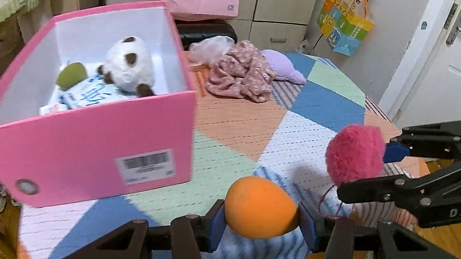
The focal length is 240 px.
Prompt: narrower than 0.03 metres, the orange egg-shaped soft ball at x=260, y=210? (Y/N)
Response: N.

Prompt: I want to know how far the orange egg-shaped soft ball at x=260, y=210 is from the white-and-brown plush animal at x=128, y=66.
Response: Around 0.259 metres.

